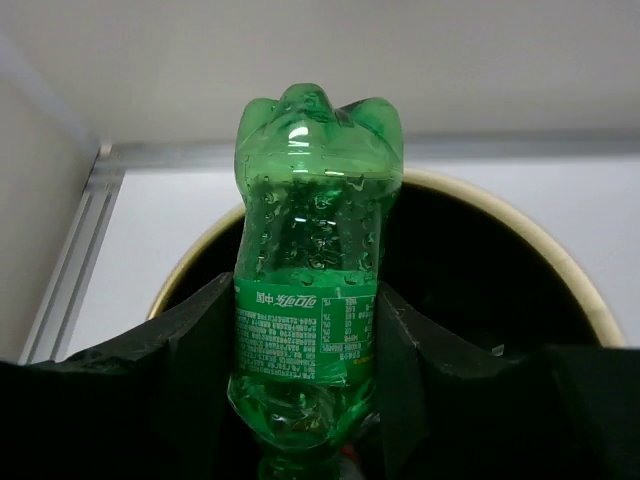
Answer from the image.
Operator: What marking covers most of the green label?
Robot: Small white printed text
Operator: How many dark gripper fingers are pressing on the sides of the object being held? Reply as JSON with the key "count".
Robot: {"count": 2}
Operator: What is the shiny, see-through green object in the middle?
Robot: A plastic bottle
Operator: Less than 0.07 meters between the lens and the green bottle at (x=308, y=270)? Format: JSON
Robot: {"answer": false}
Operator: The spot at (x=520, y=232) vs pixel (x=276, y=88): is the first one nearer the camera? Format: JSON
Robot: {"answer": true}
